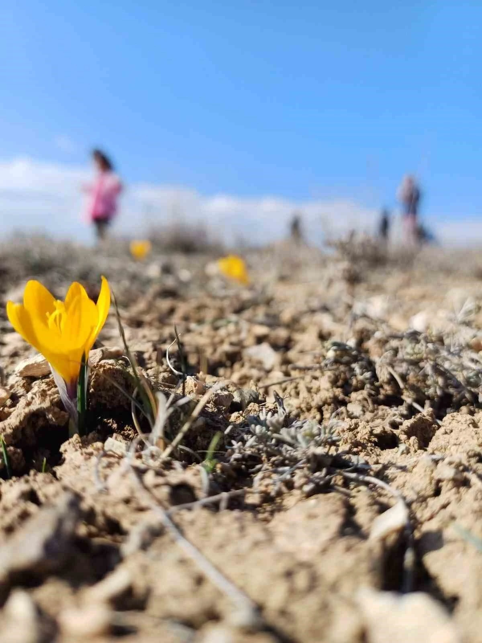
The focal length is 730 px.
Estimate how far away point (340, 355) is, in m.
0.345
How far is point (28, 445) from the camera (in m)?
0.269
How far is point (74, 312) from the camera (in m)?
0.258
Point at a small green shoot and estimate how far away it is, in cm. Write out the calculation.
Location: (137, 375)
Endpoints: (112, 292), (153, 425)
Apparent size = √((153 − 112)² + (425 − 292)²) = 139 px
Actual size ≈ 4.8 cm
Distance = focal length × actual size ÷ apparent size = 730 × 4.8 ÷ 139 = 25.2 cm
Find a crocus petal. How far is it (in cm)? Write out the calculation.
Location: (39, 338)
Endpoints: (7, 302), (74, 376)
Apparent size = √((74 − 7)² + (376 − 302)²) = 100 px
Actual size ≈ 3.4 cm
Distance = focal length × actual size ÷ apparent size = 730 × 3.4 ÷ 100 = 24.8 cm
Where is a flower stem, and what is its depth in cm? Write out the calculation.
Location: (82, 398)
Endpoints: (81, 435), (83, 355)
Apparent size = √((83 − 81)² + (435 − 355)²) = 80 px
Actual size ≈ 2.9 cm
Distance = focal length × actual size ÷ apparent size = 730 × 2.9 ÷ 80 = 26.5 cm
